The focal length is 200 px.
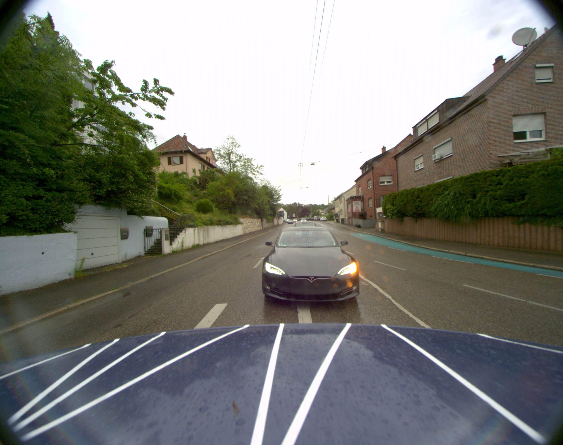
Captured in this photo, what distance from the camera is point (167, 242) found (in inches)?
430

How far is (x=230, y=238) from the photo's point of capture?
20.1 m

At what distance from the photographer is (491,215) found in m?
10.2

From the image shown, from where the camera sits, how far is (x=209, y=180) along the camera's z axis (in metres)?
24.9

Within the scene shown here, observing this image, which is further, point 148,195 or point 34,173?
point 148,195

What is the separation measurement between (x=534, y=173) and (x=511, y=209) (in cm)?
171

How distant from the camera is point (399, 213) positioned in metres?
17.1

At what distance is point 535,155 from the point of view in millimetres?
10108

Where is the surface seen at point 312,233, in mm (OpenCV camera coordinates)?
(815, 243, 5468)

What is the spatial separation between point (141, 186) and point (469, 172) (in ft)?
64.8

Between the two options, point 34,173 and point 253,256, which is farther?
point 253,256

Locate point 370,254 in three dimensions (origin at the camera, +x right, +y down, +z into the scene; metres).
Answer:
(4.30, 1.48, 9.68)

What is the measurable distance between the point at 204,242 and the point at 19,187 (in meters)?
10.2

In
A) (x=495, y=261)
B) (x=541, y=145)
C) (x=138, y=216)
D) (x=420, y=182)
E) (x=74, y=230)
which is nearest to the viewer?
(x=74, y=230)

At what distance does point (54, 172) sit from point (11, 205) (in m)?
1.26

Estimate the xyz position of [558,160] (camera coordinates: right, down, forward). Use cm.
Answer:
(1139, -267, 817)

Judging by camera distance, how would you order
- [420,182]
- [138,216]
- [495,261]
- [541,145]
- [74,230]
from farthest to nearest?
1. [420,182]
2. [541,145]
3. [138,216]
4. [495,261]
5. [74,230]

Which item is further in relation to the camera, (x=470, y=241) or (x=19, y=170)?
(x=470, y=241)

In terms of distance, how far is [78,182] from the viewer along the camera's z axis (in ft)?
23.2

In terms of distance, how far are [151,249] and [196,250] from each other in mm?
2580

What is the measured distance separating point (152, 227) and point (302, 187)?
3434cm

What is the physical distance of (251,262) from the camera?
28.6 ft

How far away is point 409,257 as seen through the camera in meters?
9.25
